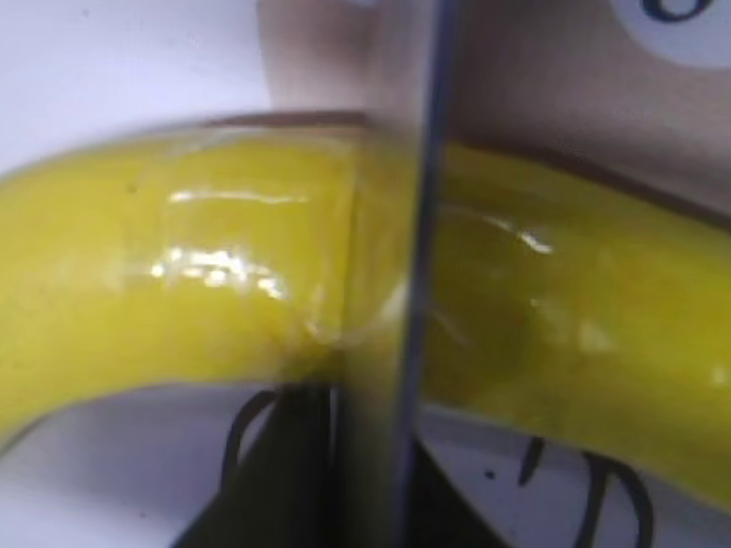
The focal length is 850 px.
- Guess how far pixel (x=370, y=401) is from the lens. I need it in millimeters.
= 101
- What's the 3D distance the banana near (x=76, y=298) to pixel (x=140, y=358)? I need it in millimeters.
= 10
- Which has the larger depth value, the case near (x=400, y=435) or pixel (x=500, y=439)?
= No case in this image.
- What is the distance between the camera and pixel (x=705, y=412)? I need it in millimeters.
= 98
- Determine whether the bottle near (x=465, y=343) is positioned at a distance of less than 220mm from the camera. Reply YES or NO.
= No bottle in view.
